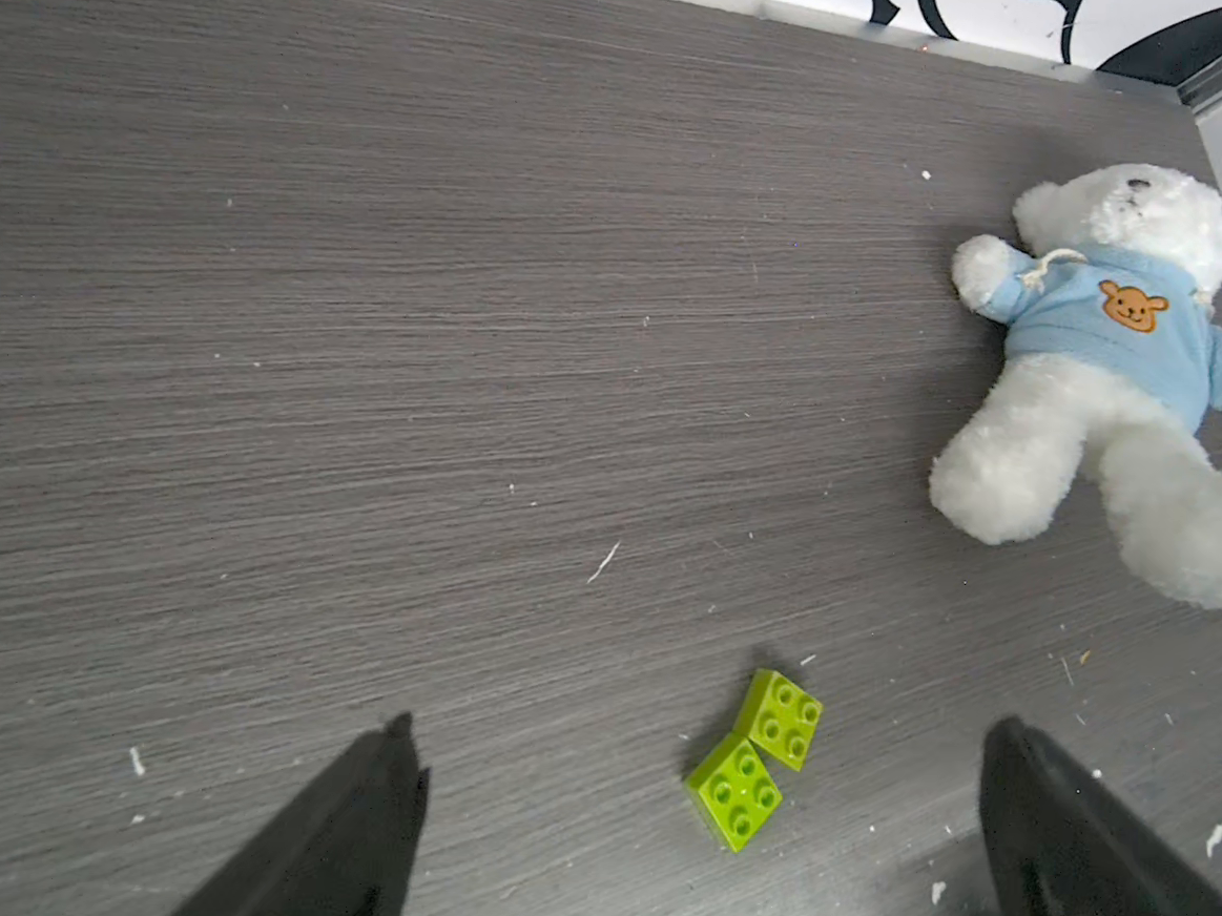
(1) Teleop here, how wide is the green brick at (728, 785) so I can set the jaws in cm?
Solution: 4 cm
